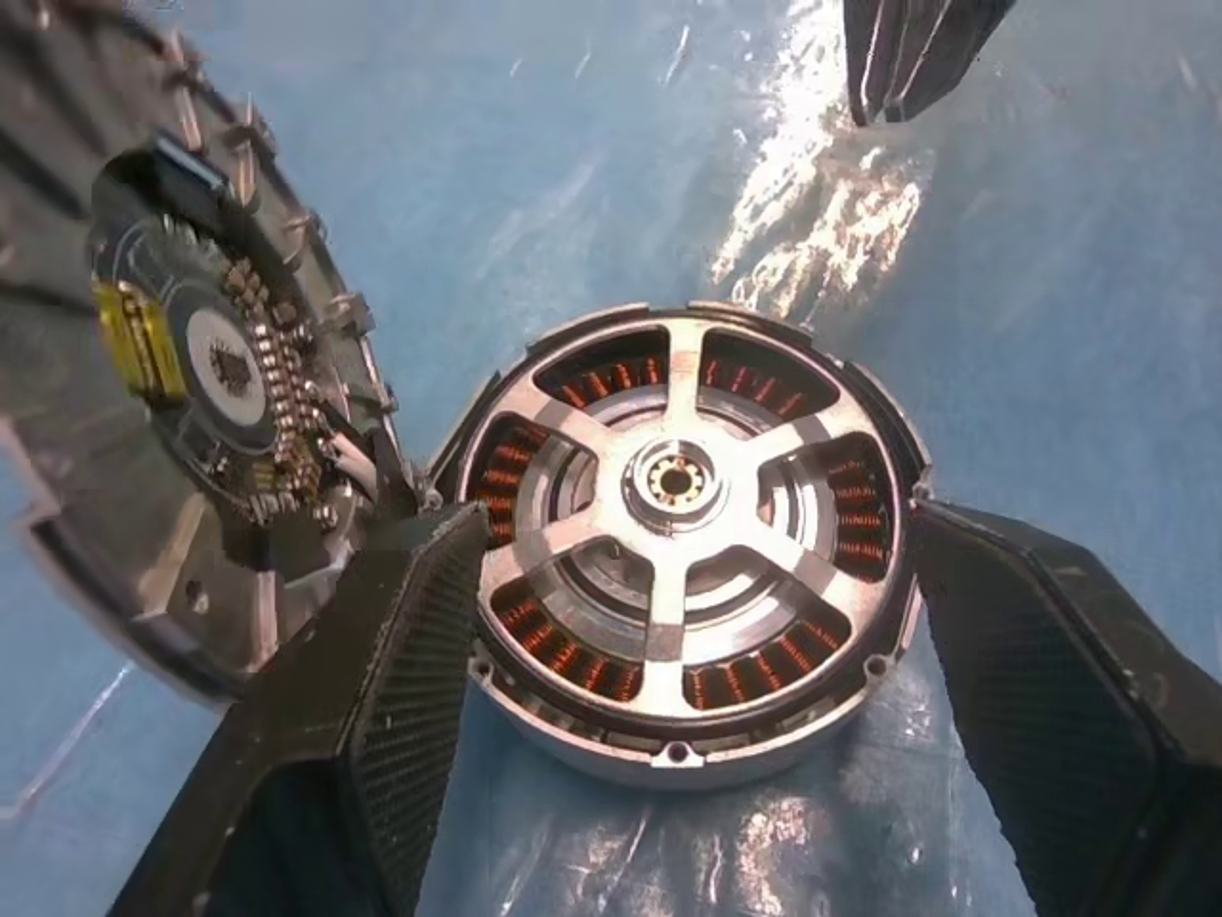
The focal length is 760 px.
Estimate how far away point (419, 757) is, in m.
0.075
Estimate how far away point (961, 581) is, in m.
0.091
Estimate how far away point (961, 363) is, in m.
0.175
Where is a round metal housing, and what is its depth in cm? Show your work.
Pixel: (694, 482)
Edges: (652, 312), (740, 780)
Span in pixels = √((740 − 652)² + (780 − 312)²) = 476 px
Real span ≈ 8.8 cm
Depth = focal length × real span ÷ span in pixels = 760 × 8.8 ÷ 476 = 14.1 cm
